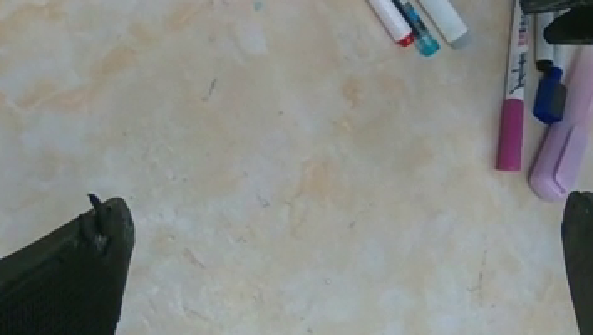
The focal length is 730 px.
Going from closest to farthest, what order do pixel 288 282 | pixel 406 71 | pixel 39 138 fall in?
pixel 39 138 < pixel 288 282 < pixel 406 71

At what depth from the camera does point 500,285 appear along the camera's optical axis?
1.239ft

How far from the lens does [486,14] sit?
402 mm

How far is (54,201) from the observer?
0.266 m

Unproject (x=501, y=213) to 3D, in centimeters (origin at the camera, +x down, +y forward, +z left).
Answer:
(2.5, 38.6, -11.1)

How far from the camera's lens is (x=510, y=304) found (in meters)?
0.380

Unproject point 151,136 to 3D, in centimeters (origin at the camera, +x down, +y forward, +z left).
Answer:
(-1.3, 28.9, 5.6)

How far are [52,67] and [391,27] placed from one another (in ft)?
0.535

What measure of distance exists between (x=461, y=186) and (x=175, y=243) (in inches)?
6.23

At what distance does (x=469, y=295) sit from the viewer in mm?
366

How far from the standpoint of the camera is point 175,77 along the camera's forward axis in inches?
11.69

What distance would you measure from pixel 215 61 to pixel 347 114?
0.070 metres

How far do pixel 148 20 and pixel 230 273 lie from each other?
10.7 cm

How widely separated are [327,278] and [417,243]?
0.183 ft

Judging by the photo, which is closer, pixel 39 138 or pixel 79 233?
pixel 79 233

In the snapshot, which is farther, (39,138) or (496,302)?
(496,302)

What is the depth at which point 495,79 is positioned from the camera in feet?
1.306

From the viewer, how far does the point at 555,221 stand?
409 mm

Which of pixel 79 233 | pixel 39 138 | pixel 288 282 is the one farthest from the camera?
pixel 288 282

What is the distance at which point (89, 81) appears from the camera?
278 mm

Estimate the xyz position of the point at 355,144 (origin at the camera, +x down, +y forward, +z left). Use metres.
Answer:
(-0.011, 0.340, -0.029)

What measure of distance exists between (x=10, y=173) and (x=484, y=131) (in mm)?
239
